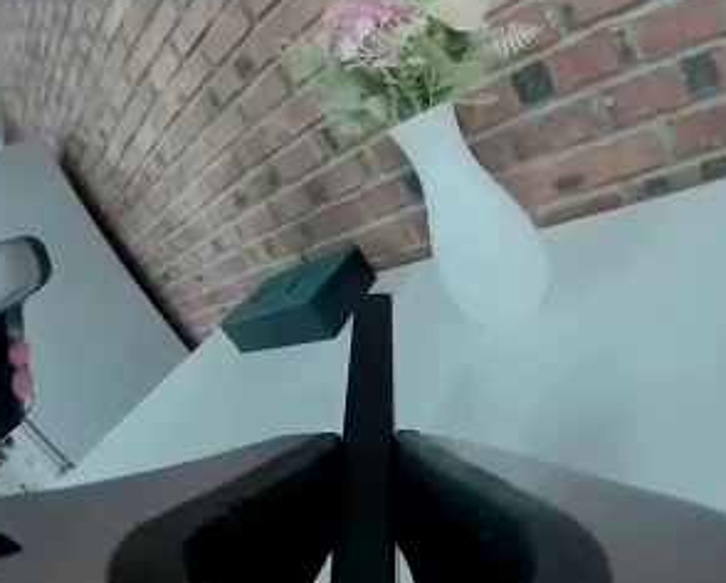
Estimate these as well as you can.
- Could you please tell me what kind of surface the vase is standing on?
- A plain white tabletop
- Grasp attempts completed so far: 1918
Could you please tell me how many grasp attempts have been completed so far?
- 1918 grasp attempts
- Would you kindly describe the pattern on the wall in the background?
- The wall has rows of reddish-brown bricks, some of them darker, separated by lighter mortar lines.
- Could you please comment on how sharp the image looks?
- The image is somewhat soft and blurry, with little fine detail.
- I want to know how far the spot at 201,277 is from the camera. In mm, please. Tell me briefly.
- It's roughly 1008 mm from the lens.
